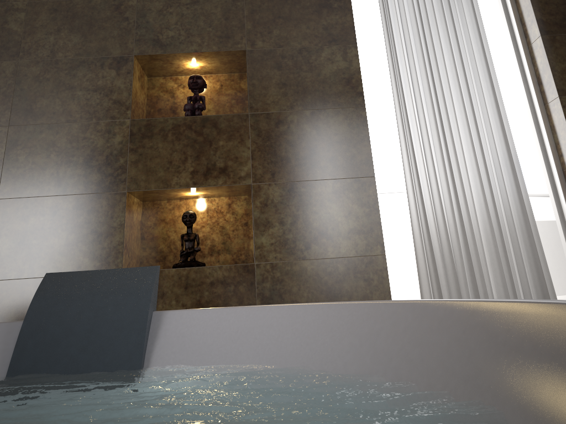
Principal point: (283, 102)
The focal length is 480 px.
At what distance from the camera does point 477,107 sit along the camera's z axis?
7.82 ft

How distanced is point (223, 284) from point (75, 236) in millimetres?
705

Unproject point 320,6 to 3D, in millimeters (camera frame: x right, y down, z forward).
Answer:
(205, -527, 2622)

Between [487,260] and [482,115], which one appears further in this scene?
[482,115]

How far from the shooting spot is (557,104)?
2.46 m

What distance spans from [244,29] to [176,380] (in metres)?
1.87

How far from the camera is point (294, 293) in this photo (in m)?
2.09

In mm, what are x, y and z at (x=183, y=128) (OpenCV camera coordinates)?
(-491, 129, 2352)

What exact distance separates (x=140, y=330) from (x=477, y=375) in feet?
2.83

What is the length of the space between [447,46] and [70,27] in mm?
1994

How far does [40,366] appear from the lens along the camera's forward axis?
1169 millimetres

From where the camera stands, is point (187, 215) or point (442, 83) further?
point (442, 83)

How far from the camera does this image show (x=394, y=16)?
8.41 ft

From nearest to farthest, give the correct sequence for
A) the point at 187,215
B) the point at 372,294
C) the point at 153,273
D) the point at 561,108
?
the point at 153,273 → the point at 372,294 → the point at 187,215 → the point at 561,108

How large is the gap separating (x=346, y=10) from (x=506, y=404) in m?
2.20

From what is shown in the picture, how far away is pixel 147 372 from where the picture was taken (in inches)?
42.1

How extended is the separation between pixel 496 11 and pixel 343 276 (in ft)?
6.22

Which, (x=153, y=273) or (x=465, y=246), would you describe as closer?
(x=153, y=273)

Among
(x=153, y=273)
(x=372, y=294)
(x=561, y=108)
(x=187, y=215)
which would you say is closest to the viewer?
(x=153, y=273)

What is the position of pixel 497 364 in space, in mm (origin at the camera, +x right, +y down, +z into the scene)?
(293, 359, 654)

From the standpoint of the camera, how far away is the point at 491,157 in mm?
2308

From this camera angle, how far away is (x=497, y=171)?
2253 millimetres

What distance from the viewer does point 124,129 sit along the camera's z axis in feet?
7.69
